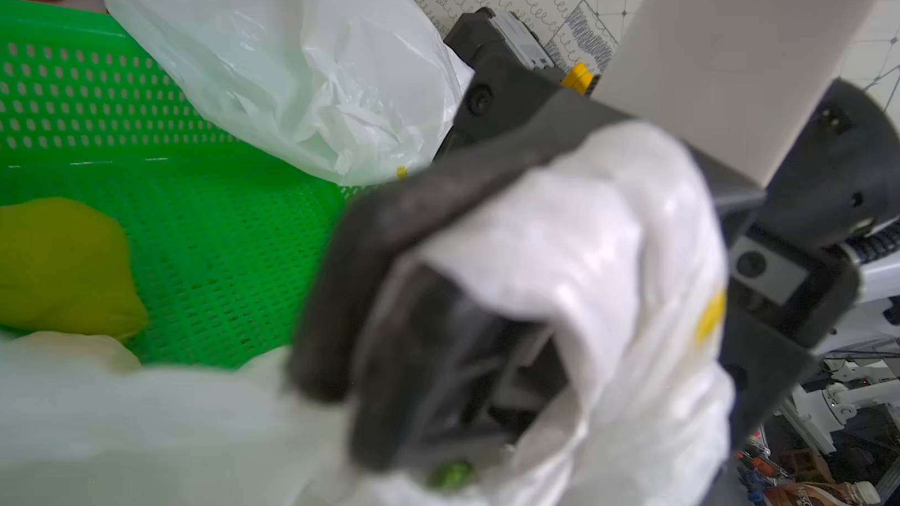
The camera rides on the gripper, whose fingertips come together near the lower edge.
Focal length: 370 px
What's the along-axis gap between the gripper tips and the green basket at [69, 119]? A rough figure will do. About 219 mm.
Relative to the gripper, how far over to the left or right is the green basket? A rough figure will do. Left 279 mm.
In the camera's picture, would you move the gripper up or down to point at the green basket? Up.
